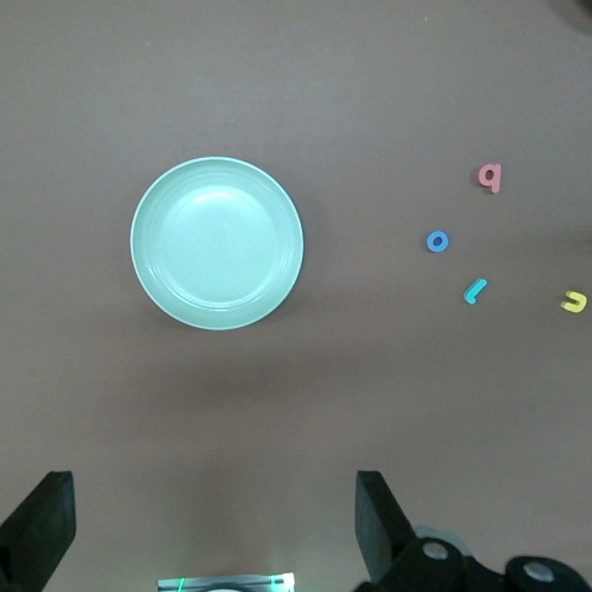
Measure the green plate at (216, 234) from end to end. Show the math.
Real size ~ 19.5 cm
Endpoints: (217, 157), (217, 328)
Apparent size = 328 - 157 = 171 px
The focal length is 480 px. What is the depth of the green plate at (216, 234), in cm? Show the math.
Depth = focal length * real size / apparent size = 480 * 19.5 / 171 = 54.7 cm
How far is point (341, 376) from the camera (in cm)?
60.5
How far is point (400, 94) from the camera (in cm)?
53.1
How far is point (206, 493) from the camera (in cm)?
64.3
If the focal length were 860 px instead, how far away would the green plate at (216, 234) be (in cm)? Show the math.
Depth = focal length * real size / apparent size = 860 * 19.5 / 171 = 98.1 cm
